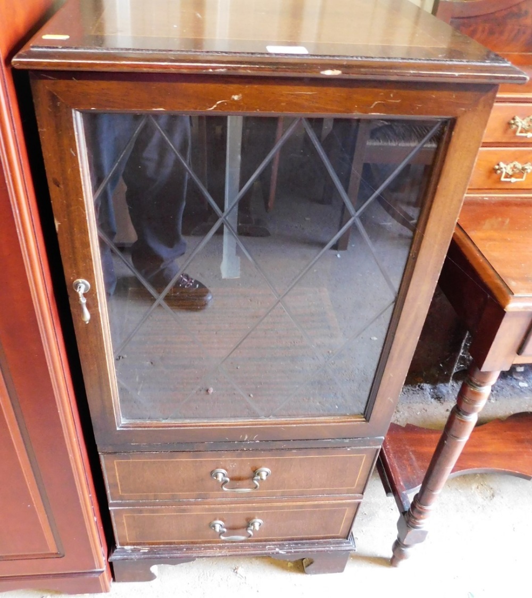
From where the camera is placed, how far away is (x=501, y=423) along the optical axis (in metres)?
1.21

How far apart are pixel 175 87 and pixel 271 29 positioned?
16 cm

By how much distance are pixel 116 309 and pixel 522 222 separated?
648 millimetres

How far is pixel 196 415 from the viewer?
816 mm

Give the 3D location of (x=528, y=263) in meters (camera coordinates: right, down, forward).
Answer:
(0.37, -0.05, 0.73)

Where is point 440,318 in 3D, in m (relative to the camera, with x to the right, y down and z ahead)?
(0.41, 0.05, 1.21)

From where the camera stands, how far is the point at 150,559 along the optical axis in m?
0.97

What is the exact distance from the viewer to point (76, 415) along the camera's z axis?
0.76 meters

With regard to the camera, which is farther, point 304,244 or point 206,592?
point 206,592

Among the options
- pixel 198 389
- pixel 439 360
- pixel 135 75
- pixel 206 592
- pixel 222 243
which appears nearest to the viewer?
pixel 135 75

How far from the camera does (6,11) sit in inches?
20.0

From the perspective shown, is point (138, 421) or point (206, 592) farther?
point (206, 592)

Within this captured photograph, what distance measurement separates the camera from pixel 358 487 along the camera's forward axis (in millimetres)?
929

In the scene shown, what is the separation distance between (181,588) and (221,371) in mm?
531

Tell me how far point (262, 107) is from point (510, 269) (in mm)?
416

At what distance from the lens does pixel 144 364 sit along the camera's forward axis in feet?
2.50

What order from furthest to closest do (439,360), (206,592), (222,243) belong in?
1. (439,360)
2. (206,592)
3. (222,243)

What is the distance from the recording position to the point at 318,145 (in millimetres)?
591

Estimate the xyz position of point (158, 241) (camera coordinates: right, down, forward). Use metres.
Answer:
(-0.13, -0.07, 0.65)

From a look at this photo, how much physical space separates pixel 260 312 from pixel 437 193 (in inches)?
10.9

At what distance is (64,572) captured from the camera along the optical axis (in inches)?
36.7

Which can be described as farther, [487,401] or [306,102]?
[487,401]

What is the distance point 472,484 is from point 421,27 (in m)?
1.04
